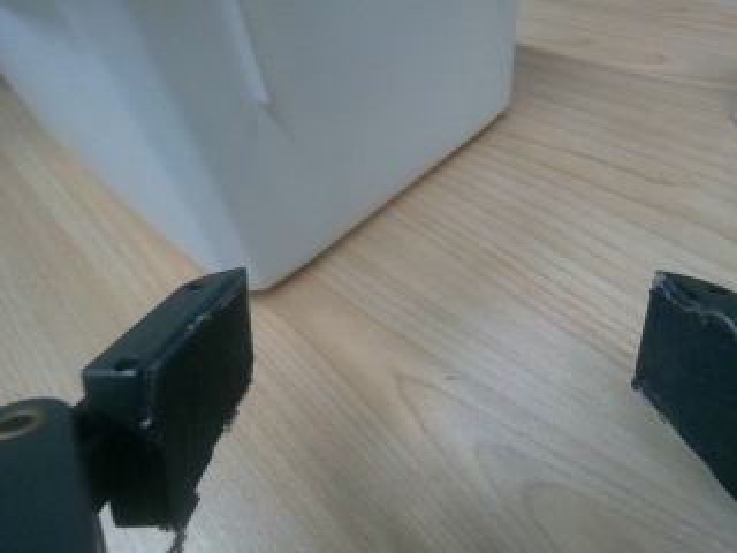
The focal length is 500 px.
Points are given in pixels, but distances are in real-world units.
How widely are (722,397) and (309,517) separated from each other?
9.7 centimetres

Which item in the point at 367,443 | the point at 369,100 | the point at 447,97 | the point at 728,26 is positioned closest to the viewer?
the point at 367,443

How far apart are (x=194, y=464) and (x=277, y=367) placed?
0.085 metres

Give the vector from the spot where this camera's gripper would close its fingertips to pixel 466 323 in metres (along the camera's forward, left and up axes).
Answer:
(0.047, -0.016, -0.009)

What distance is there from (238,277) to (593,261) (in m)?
0.124

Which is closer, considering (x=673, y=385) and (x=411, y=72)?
(x=673, y=385)

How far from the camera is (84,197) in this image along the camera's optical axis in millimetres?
247

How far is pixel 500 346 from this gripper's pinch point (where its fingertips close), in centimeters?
4.9

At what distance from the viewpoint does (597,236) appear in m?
0.174

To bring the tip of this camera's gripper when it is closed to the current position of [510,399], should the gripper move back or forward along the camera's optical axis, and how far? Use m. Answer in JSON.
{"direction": "forward", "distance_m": 0.027}

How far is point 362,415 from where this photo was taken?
0.470 feet

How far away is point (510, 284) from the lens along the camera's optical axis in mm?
166

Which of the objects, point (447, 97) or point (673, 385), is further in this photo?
point (447, 97)

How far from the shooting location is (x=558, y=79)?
25.2 centimetres

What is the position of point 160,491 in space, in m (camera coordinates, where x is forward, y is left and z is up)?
(0.067, 0.027, -0.028)

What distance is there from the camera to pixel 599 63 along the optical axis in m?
0.257

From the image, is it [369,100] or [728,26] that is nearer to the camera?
[369,100]

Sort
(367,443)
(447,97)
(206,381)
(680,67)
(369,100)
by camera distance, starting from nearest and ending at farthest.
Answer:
(206,381), (367,443), (369,100), (447,97), (680,67)

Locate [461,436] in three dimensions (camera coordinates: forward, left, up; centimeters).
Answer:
(13.4, -2.5, -4.3)

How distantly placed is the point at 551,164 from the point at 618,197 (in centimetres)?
3.2

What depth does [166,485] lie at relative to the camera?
0.067m

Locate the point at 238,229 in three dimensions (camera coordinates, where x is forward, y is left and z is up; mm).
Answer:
(154, 39, 14)

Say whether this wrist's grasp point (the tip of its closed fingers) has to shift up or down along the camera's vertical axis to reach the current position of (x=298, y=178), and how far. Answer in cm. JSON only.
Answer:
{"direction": "up", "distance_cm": 3.7}

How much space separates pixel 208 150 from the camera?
135 millimetres

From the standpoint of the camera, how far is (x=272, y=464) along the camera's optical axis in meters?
0.138

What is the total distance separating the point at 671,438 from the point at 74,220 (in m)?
0.249

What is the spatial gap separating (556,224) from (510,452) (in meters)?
0.090
